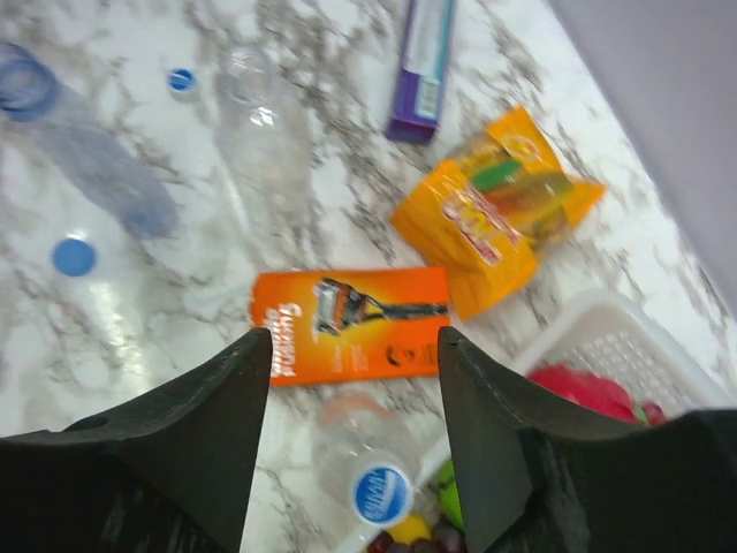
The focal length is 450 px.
Relative to the gripper in the camera image, which side does the blue cap at pixel (75,258) occupy, right or left? -> Left
Would pulling the blue cap at pixel (75,258) to the left bring it closer to the centre of the photo? -> No
Would the white basket at pixel (600,334) have to move leftward in the picture to reach its centre? -> Yes
After rotating the image a quarter turn to the left, would the orange pouch at pixel (341,325) sit above or below the bottle at pixel (47,108)? -> Above
In 'the bottle at pixel (47,108) is ___ the camera than the blue cap at pixel (75,258)', which phrase, closer to or farther from, would make the sentence right? -> Closer to
